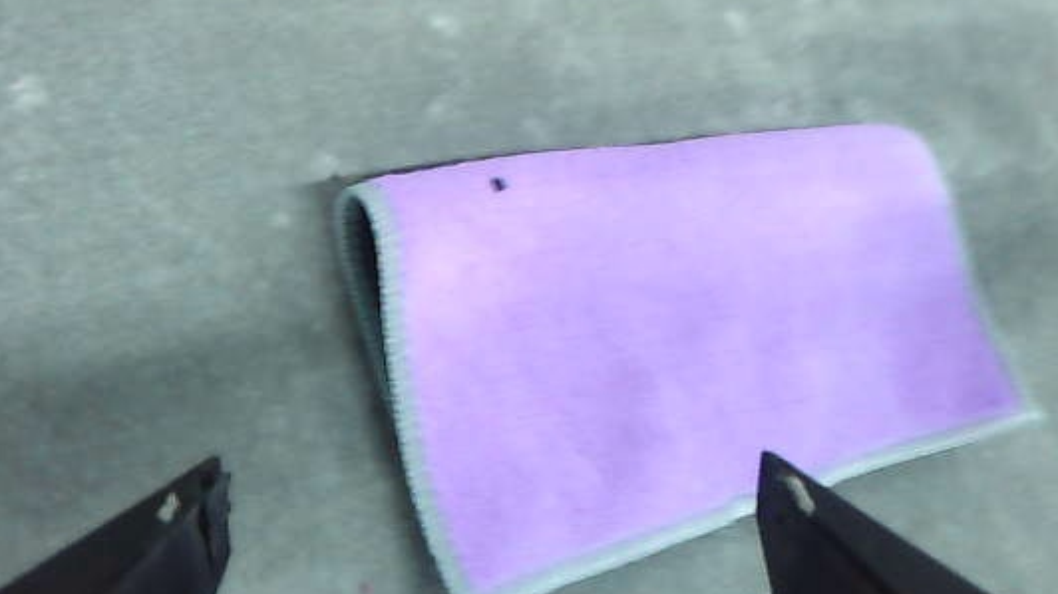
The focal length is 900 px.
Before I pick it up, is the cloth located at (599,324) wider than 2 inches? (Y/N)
Y
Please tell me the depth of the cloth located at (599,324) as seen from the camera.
roughly 11.0 inches
